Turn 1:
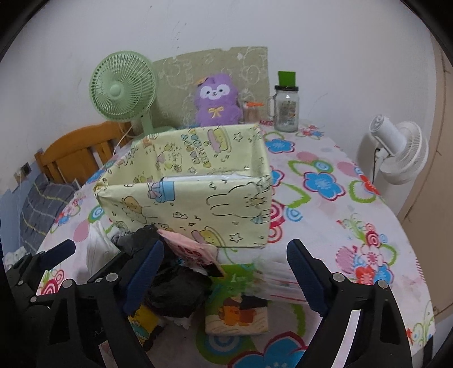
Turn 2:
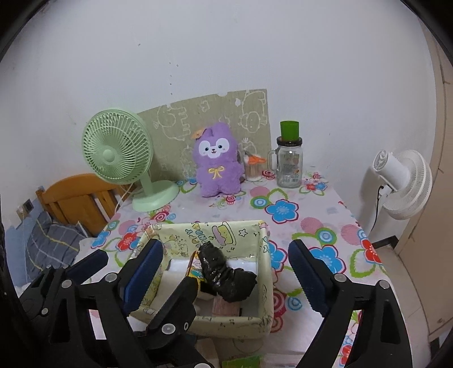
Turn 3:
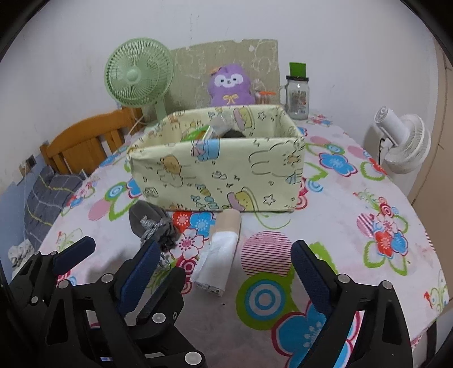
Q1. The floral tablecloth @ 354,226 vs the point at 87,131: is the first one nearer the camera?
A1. Yes

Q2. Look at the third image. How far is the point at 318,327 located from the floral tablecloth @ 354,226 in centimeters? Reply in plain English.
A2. The segment joining the point at 318,327 and the floral tablecloth @ 354,226 has a length of 13.2 centimeters.

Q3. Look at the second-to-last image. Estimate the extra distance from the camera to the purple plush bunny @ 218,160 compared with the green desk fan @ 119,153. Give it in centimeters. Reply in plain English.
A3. From the camera, the purple plush bunny @ 218,160 is more distant than the green desk fan @ 119,153 by 12.3 centimeters.

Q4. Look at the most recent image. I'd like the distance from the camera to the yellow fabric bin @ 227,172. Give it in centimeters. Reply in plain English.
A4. The yellow fabric bin @ 227,172 is at a depth of 17.3 centimeters.

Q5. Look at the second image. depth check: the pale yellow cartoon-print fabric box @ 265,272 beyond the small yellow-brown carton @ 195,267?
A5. No

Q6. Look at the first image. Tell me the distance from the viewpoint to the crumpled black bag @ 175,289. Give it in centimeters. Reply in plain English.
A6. The crumpled black bag @ 175,289 sits 11.7 centimeters from the camera.

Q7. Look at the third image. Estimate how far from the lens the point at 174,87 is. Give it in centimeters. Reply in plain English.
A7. The camera is separated from the point at 174,87 by 55.6 centimeters.

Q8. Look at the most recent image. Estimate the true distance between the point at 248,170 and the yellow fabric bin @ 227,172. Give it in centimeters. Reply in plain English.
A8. Going straight from the point at 248,170 to the yellow fabric bin @ 227,172 covers 2.2 centimeters.

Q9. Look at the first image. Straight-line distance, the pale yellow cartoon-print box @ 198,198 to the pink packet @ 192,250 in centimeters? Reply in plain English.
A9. Straight-line distance, the pale yellow cartoon-print box @ 198,198 to the pink packet @ 192,250: 4.5 centimeters.

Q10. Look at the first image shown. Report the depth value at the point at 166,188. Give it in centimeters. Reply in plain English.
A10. From where the picture was taken, the point at 166,188 is about 14.7 centimeters away.

